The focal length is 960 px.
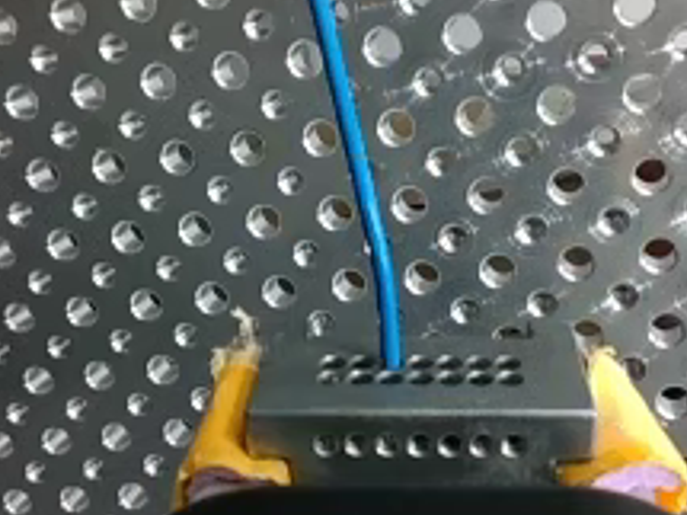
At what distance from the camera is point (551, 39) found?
22.4 cm

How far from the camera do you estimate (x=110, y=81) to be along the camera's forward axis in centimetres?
25.6

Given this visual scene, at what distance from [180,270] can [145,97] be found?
1.89 inches

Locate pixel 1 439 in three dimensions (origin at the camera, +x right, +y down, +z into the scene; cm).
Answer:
(-10.5, 5.6, 30.6)

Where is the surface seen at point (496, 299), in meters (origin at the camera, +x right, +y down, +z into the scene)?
(0.040, 0.011, 0.247)

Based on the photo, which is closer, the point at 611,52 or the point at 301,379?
the point at 301,379

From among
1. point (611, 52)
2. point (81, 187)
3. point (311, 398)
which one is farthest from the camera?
point (81, 187)

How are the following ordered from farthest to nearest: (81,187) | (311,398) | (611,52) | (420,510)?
(81,187), (611,52), (311,398), (420,510)

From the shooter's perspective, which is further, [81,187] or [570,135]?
[81,187]

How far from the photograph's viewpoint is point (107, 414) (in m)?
0.289

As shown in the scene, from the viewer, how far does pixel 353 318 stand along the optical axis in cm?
25.9

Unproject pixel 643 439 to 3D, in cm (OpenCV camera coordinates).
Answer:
(3.7, 2.2, 11.6)

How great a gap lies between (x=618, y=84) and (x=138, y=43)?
0.121m

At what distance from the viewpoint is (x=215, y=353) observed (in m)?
0.273

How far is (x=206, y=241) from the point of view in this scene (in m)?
0.263

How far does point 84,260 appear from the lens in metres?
0.275

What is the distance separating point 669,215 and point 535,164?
35 mm

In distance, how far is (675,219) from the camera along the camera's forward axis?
22.9 cm

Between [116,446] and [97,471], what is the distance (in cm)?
1.3

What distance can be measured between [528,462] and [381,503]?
0.113 ft

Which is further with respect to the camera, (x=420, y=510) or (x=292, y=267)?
(x=292, y=267)

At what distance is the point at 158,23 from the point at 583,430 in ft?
0.571

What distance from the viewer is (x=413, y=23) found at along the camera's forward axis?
0.231 meters
